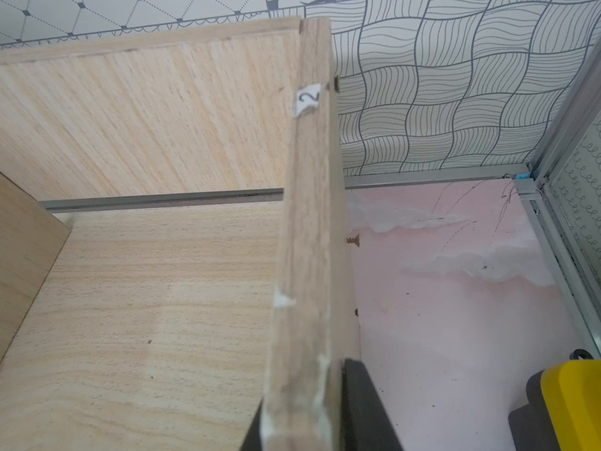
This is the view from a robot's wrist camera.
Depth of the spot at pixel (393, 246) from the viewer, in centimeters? About 46.6cm
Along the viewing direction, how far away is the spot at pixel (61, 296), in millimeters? About 219mm
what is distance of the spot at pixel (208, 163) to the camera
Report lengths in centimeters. About 19.2cm
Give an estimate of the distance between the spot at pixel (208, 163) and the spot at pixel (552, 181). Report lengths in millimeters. About 552mm
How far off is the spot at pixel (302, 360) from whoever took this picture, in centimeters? About 7.0cm
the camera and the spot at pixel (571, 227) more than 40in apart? No
